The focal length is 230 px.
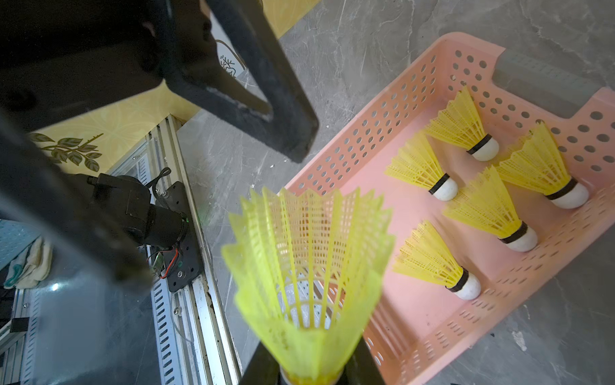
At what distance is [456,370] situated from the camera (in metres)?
0.223

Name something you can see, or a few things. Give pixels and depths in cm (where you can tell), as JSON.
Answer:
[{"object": "neon yellow shuttlecock", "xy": [306, 260]}, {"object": "box", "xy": [362, 133], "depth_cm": 28.9}]

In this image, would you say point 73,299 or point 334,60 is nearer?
point 334,60

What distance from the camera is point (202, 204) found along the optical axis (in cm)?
44.3

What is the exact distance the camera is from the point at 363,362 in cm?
6.8

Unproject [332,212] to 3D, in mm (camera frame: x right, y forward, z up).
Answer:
(10, 95, -8)

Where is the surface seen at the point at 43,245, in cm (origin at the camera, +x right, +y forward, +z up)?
(-67.0, 57.8, -12.6)

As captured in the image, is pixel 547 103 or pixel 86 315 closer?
pixel 547 103

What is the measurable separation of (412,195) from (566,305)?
16.6 centimetres

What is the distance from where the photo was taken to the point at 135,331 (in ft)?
1.309

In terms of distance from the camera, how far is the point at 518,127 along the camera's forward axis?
251 millimetres

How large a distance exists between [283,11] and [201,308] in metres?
0.587

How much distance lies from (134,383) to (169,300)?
0.125m

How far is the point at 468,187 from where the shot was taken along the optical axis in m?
0.265

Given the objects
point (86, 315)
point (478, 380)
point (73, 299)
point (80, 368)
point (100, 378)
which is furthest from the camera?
point (73, 299)

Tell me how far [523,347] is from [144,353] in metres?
0.516

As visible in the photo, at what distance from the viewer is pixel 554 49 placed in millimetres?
293

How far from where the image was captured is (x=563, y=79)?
0.655 ft
